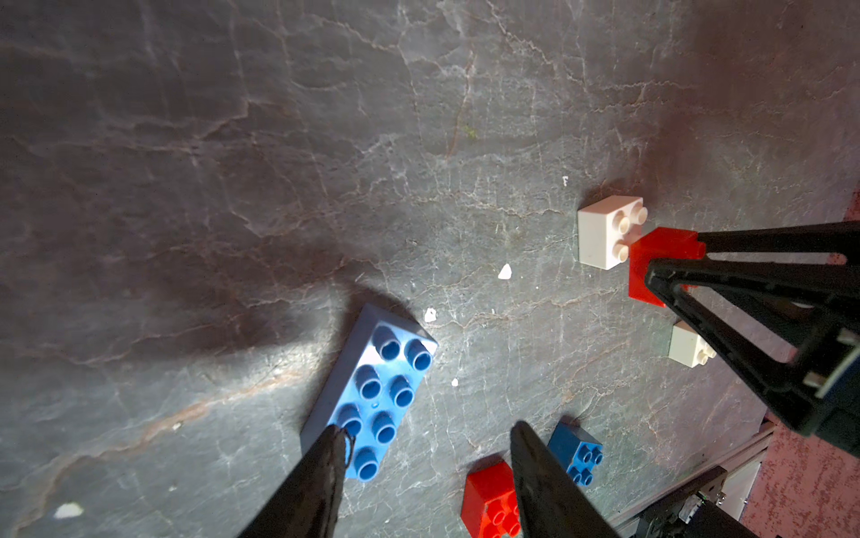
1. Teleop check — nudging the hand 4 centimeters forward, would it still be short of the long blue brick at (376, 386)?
no
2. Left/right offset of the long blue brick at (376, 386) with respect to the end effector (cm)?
left by 2.0 centimeters
